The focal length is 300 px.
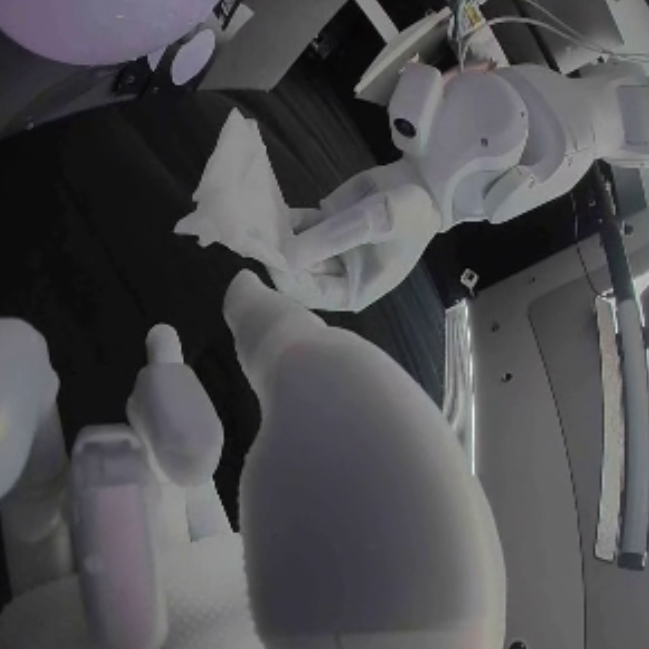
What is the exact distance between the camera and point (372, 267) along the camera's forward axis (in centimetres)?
25.5

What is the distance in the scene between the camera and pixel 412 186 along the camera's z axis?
9.22 inches

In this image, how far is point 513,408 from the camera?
1.65 meters

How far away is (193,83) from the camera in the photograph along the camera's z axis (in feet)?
1.37

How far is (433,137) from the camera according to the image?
0.23 m

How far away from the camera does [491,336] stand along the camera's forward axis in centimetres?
217.1

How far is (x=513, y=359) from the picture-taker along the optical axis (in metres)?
1.90

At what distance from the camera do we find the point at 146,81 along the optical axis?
319mm

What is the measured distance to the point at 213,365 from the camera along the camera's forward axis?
2.022 ft
